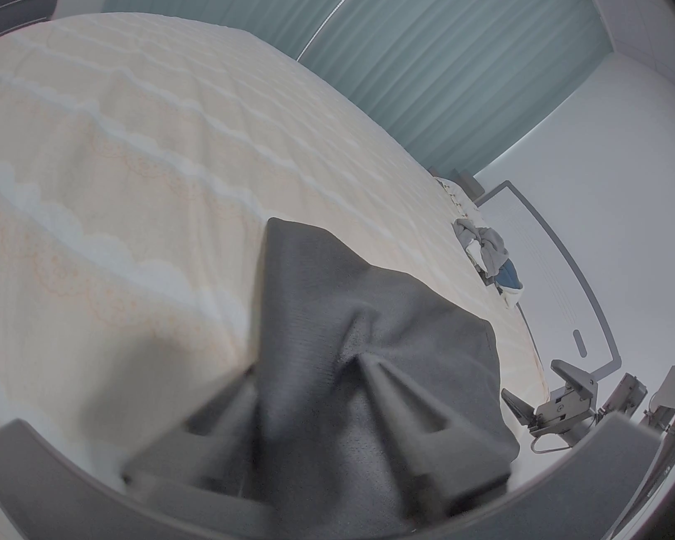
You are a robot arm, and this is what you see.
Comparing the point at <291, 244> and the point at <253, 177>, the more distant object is the point at <253, 177>.
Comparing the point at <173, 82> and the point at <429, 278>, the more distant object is the point at <429, 278>.
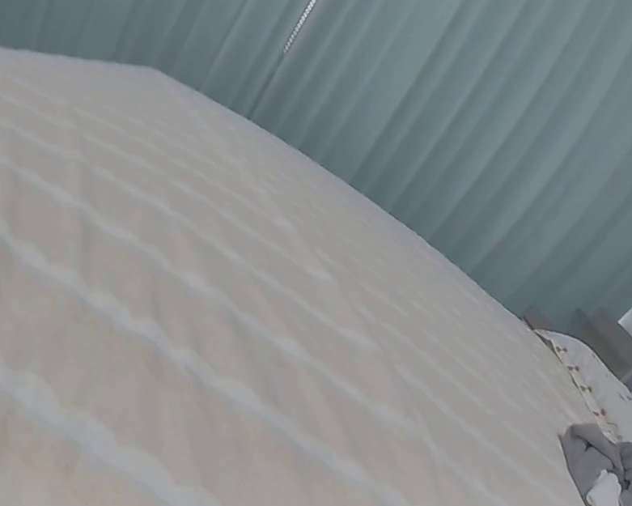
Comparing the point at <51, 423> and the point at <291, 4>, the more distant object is the point at <291, 4>.
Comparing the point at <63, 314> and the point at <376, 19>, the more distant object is the point at <376, 19>.
